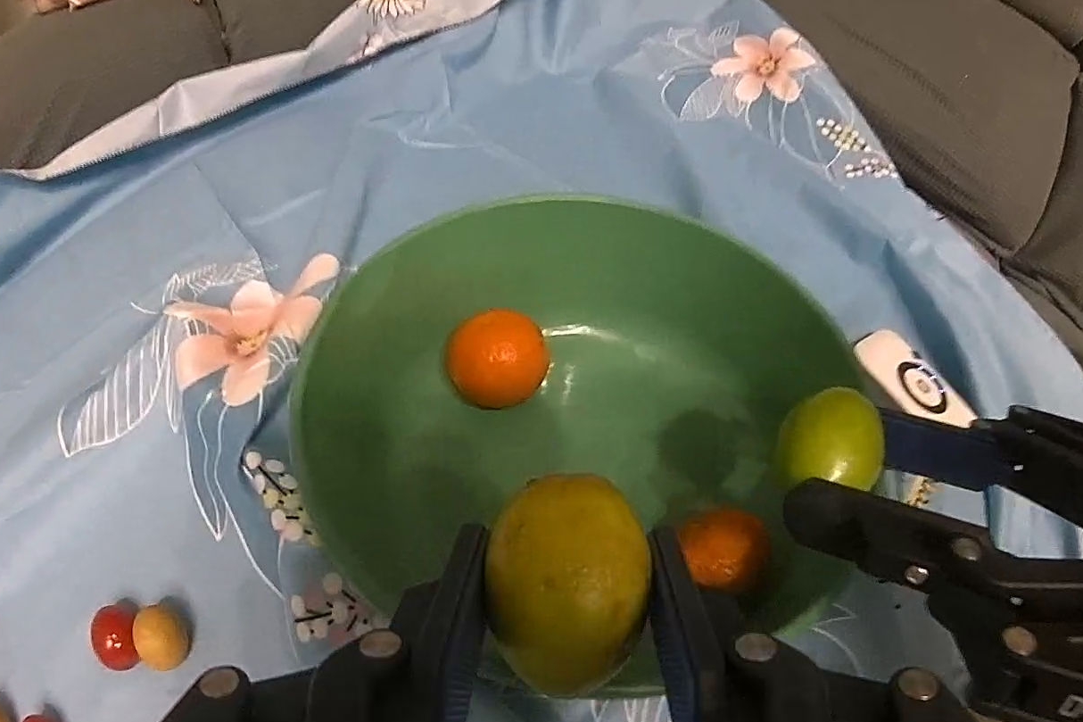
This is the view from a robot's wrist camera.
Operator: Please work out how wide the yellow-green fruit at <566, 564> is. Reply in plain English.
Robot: The width of the yellow-green fruit at <566, 564> is 3.0 centimetres.
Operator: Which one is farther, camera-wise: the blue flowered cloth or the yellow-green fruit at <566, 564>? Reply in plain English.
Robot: Between the blue flowered cloth and the yellow-green fruit at <566, 564>, the more distant from the lens is the blue flowered cloth.
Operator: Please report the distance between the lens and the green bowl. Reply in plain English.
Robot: The camera sees the green bowl at a depth of 26.9 centimetres.
